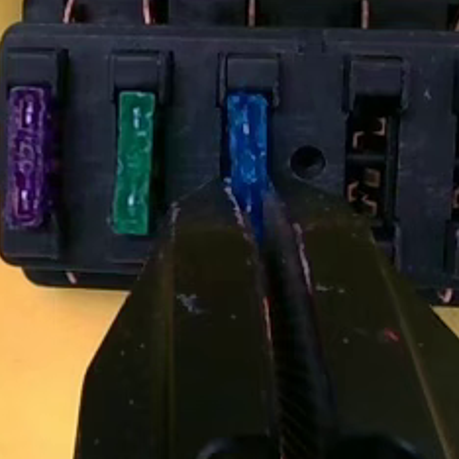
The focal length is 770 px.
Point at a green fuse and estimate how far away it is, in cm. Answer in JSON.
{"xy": [136, 163], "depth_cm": 11.0}
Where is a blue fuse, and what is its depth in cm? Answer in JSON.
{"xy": [246, 144], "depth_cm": 10.3}
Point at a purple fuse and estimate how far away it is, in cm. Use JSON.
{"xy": [32, 155], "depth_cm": 11.1}
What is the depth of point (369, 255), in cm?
7.8
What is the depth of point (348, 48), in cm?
10.8
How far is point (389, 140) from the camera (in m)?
0.110
